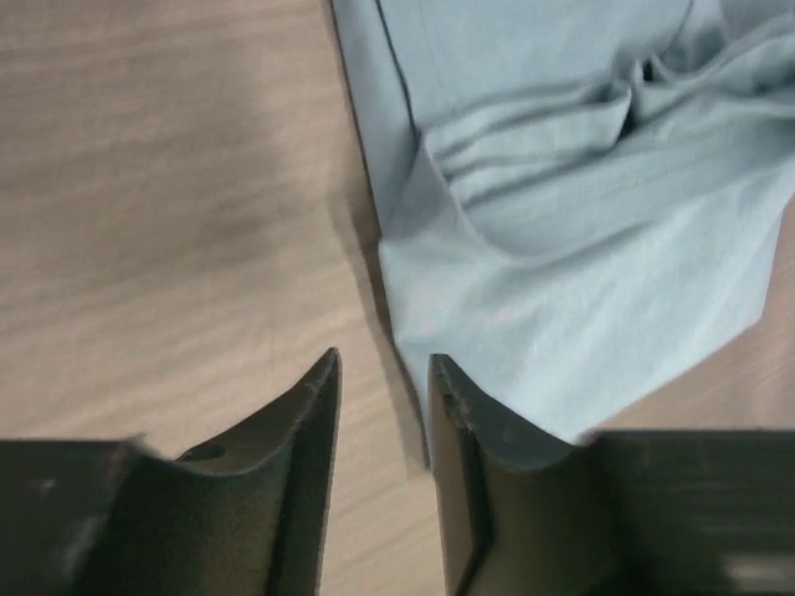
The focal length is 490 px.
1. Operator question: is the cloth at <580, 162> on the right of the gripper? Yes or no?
yes
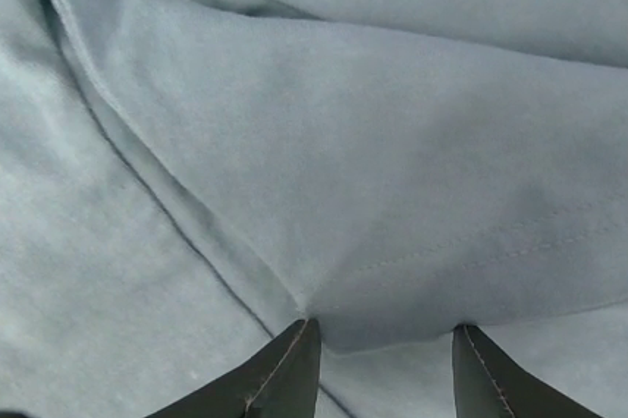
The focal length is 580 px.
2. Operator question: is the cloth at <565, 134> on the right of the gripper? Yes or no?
yes
